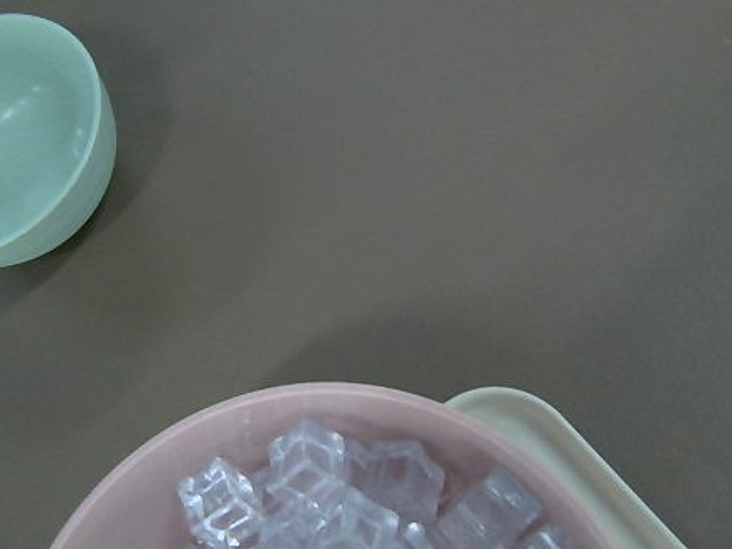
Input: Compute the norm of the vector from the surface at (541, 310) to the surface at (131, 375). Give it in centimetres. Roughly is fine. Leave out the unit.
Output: 20
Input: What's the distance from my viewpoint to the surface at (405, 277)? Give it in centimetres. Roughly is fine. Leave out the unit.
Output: 36
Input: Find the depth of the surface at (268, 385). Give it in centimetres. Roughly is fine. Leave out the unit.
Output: 35
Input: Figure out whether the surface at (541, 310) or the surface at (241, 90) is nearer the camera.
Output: surface at (541, 310)
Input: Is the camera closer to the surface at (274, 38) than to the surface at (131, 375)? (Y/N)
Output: N
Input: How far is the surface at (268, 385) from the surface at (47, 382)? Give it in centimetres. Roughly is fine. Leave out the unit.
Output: 12
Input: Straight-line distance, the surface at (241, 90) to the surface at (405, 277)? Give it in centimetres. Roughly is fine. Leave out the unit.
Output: 14
